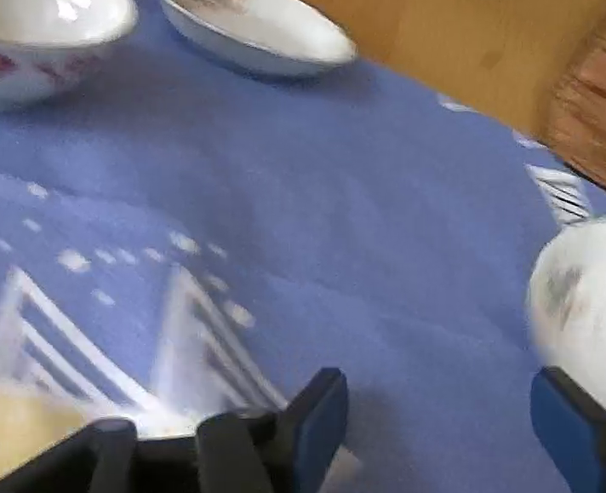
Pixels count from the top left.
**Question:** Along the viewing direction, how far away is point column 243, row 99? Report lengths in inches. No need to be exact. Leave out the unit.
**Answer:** 11

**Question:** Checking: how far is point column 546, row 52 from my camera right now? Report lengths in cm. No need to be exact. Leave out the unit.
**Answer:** 44

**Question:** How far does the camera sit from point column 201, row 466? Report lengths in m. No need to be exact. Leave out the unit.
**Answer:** 0.09

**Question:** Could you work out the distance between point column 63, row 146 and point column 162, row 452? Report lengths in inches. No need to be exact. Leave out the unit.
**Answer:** 6

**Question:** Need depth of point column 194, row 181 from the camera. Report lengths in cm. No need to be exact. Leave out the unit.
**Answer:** 22

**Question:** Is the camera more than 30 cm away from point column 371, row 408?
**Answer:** no

